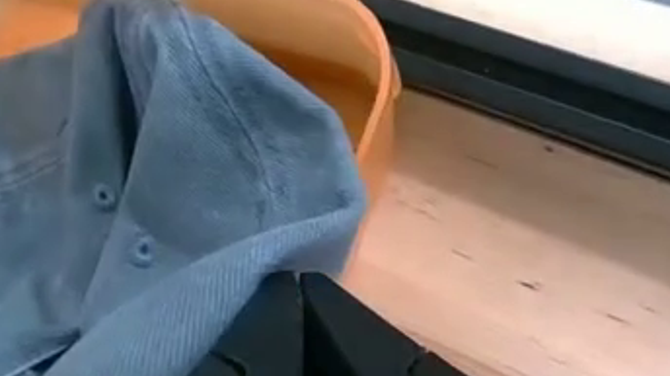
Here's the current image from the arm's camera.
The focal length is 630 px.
Prompt: From where the camera stands, is the surface at <657, 267> or the surface at <189, 61> closer?
A) the surface at <657, 267>
B) the surface at <189, 61>
Response: B

Prompt: Guess how far the surface at <2, 71> is from the lens.
A) 9.9 cm
B) 19.5 cm
Response: B

Prompt: Is it the surface at <246, 135> or the surface at <49, 55> that's closer to the camera?
A) the surface at <49, 55>
B) the surface at <246, 135>
Response: B

Prompt: Quick one: depth of the surface at <324, 147>?
A) 31.2 cm
B) 14.3 cm
C) 3.0 cm
D) 6.5 cm
Response: B

Prompt: camera to the surface at <559, 121> distance pls
A) 35.9 cm
B) 24.5 cm
C) 16.8 cm
Response: C

